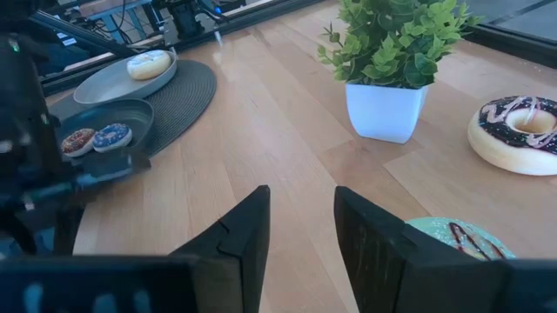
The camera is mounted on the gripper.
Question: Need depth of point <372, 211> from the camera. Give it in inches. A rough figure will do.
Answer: 3in

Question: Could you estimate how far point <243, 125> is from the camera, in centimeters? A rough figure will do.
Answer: 36cm

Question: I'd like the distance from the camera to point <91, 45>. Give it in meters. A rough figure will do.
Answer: 0.59m

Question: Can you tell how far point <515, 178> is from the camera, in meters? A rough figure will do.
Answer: 0.22m

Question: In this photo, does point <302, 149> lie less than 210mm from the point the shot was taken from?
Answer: No

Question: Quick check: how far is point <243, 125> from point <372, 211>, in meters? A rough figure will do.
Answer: 0.29m

